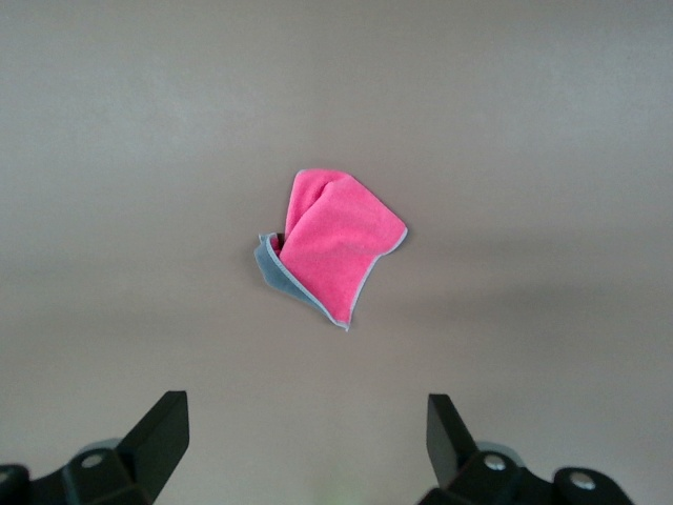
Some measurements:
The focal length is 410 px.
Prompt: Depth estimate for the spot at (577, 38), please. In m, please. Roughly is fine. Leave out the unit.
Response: 0.49

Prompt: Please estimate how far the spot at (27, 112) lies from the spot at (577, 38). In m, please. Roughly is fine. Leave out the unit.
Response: 0.69

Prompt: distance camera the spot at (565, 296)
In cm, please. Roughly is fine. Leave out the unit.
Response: 56

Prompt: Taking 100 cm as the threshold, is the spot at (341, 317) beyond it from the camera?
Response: No.

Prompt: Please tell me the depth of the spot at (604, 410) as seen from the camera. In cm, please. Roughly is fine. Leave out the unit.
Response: 60

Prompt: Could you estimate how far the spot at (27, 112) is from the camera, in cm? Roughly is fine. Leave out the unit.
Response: 51

